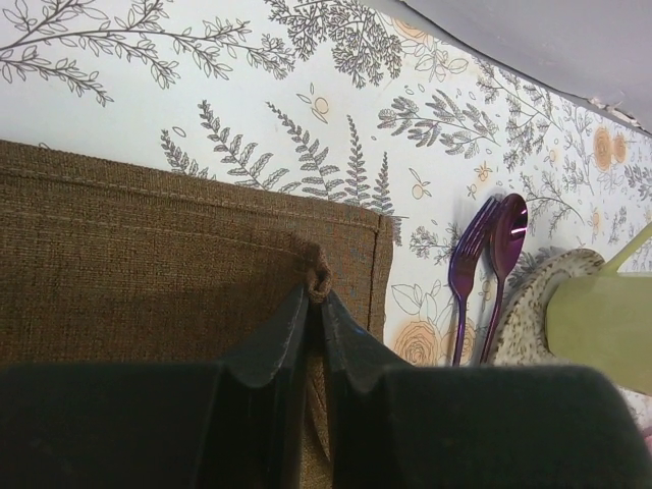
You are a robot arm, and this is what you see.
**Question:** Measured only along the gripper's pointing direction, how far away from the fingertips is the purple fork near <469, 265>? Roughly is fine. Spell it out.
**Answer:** Seven centimetres.

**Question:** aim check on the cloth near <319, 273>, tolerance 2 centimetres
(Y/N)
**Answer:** Y.

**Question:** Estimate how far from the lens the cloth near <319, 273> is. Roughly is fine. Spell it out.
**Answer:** Seventeen centimetres.

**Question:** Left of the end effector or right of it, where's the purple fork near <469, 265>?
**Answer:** Right.

